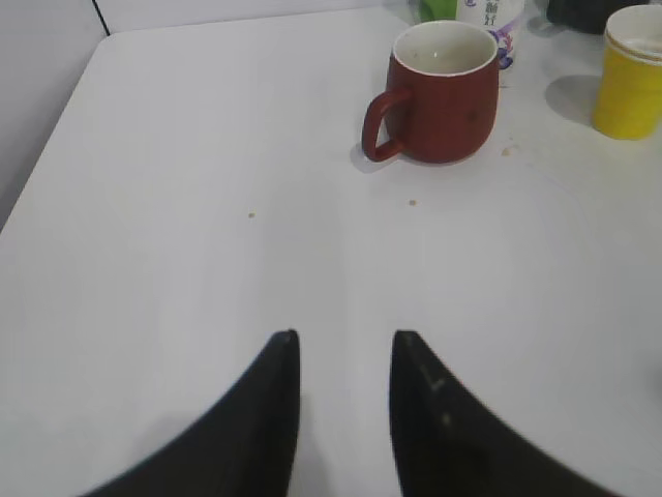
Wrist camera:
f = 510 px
> Need depth of the spot at pixel column 395, row 261 from the camera. Answer in mm.
Approximately 346 millimetres
> What distance is the spot at pixel column 239, row 364 from the camera at (mm)?
Approximately 302 millimetres
> Find the distance between the spot at pixel column 535, row 331 and the camera. Answer in mm.
Approximately 302 millimetres
> What's the depth to the spot at pixel column 0, row 234 (mm)?
Approximately 393 millimetres
> Out of the spot at pixel column 615, row 314 and the spot at pixel column 166, row 105, which is closer in?
The spot at pixel column 615, row 314
